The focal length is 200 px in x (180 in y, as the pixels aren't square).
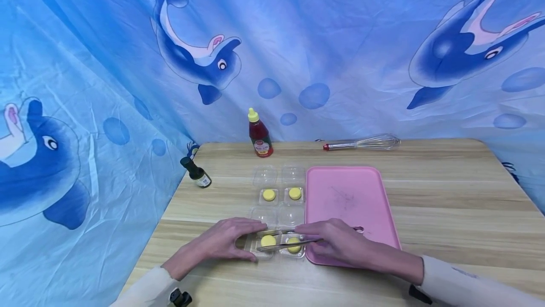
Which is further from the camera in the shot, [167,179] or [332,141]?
[332,141]

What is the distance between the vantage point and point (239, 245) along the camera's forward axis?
54.7 centimetres

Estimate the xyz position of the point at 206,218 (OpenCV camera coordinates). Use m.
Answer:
(-0.207, 0.215, 0.583)

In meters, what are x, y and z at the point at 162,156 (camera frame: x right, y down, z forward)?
(-0.362, 0.011, 0.626)

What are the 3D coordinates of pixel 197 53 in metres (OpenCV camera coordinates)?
(-0.193, -0.269, 0.480)

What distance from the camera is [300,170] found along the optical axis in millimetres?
650

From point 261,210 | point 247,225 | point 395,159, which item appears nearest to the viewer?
point 247,225

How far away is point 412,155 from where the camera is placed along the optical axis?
0.635 metres

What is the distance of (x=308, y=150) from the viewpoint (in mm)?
724

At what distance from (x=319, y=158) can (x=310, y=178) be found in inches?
3.95

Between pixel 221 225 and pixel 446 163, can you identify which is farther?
pixel 446 163

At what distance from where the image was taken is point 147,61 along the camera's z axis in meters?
0.530

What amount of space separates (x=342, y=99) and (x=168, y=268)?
60.8 centimetres

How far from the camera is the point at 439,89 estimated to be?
0.501 meters

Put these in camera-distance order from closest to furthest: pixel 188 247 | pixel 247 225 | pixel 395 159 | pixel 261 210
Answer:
pixel 188 247 → pixel 247 225 → pixel 261 210 → pixel 395 159

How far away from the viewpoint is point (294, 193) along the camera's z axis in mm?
597

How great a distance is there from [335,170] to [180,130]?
1.896ft

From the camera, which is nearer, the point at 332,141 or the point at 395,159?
the point at 395,159

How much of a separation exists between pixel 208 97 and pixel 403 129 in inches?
24.47

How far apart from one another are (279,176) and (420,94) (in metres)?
0.463

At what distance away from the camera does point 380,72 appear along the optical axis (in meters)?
0.472

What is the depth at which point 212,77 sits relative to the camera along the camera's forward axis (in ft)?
1.798

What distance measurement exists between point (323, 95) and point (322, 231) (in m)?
0.391
